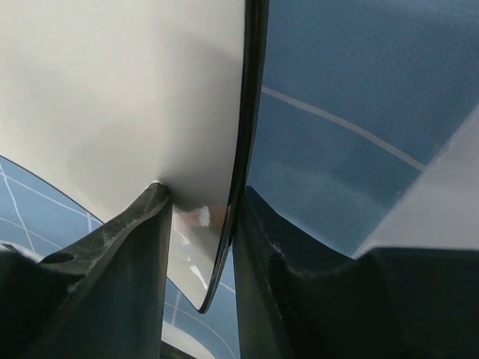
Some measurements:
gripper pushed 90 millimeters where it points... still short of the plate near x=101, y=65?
No
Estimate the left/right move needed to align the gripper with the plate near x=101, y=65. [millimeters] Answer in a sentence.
Taken left-right from the claw, the plate near x=101, y=65 is located 45 millimeters to the left.
